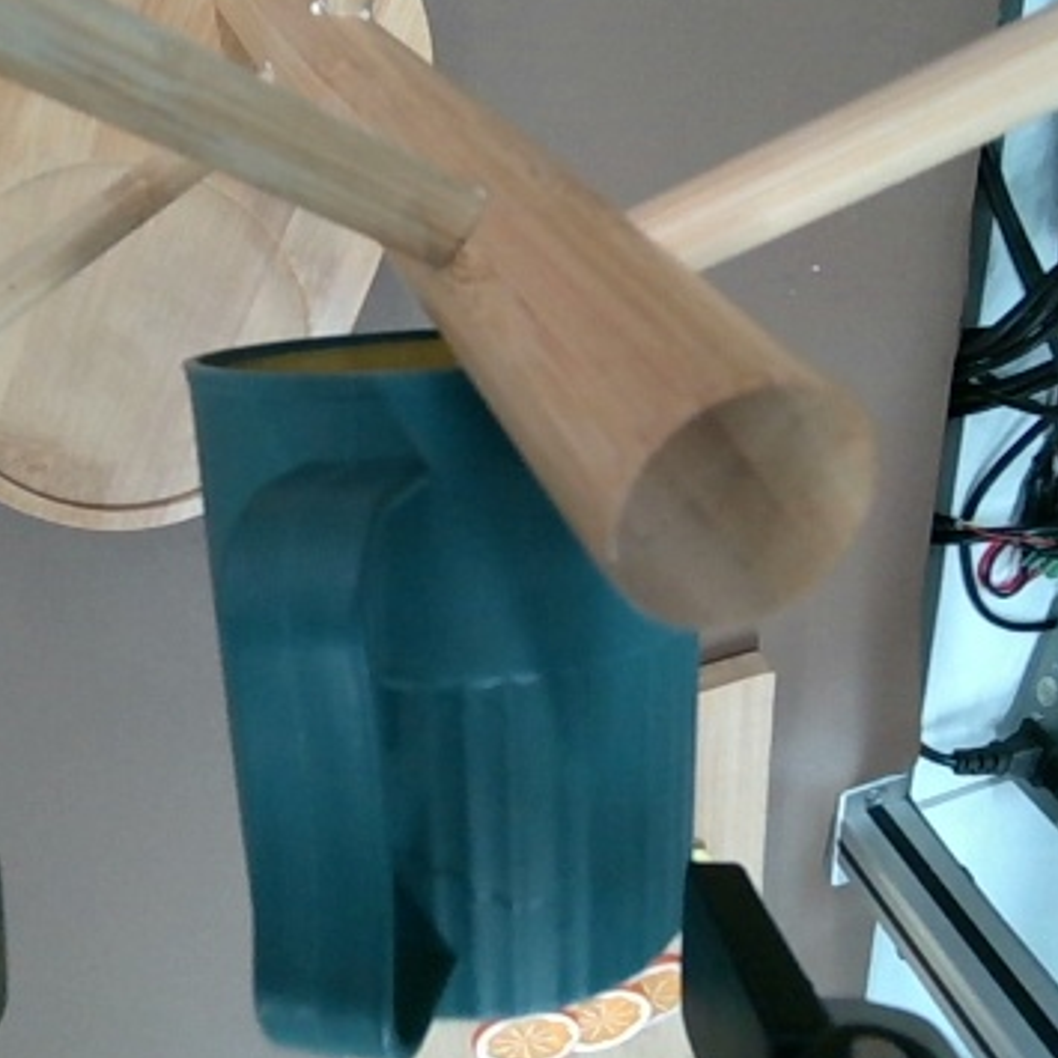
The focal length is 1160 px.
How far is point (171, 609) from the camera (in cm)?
43.7
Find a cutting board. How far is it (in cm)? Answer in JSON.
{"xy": [58, 412], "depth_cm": 37.3}
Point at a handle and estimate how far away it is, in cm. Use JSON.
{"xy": [350, 958], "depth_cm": 14.2}
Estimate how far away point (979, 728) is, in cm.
62.8
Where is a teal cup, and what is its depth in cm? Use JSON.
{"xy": [460, 719], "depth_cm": 14.3}
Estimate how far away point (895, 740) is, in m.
0.60
